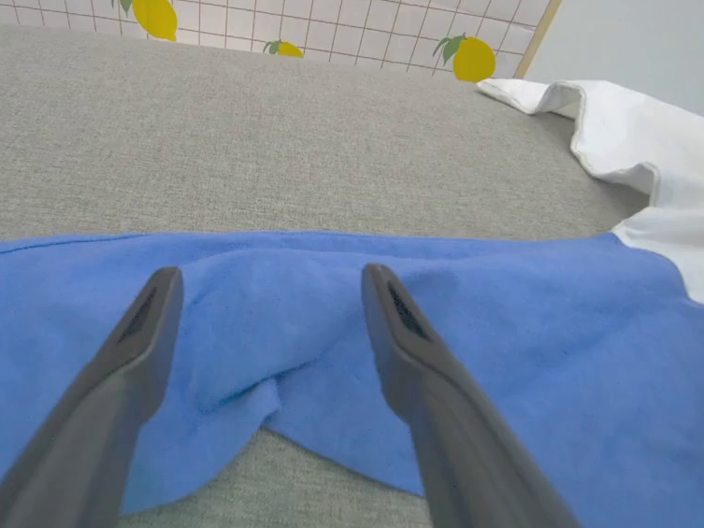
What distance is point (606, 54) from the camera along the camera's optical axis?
3.507 ft

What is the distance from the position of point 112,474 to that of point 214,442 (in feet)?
0.241

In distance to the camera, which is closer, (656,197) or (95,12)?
(656,197)

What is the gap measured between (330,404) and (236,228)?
87 mm

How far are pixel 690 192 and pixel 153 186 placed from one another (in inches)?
10.36

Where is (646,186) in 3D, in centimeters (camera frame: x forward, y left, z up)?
(28.1, -15.8, 4.3)

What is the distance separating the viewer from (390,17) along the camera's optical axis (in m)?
0.814

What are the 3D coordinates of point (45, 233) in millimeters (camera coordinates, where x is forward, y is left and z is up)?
(169, 127, 13)

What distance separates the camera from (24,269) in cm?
15.0

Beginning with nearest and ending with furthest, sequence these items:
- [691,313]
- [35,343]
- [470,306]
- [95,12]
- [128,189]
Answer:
[35,343] < [470,306] < [128,189] < [691,313] < [95,12]

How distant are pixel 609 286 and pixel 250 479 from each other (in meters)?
0.160

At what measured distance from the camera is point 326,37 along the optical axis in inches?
32.56

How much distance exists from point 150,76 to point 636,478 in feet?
1.050

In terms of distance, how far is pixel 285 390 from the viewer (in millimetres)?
152

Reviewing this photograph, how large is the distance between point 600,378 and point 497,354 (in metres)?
0.043

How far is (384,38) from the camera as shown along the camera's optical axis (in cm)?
84.0

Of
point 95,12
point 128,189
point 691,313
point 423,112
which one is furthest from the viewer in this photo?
point 95,12

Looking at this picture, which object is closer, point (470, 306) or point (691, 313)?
point (470, 306)

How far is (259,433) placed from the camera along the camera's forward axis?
0.142m

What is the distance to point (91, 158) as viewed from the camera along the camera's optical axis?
0.677 feet

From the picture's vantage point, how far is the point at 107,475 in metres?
0.062

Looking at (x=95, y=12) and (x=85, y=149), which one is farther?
(x=95, y=12)

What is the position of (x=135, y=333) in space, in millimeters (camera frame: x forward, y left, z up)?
(81, 41, -13)
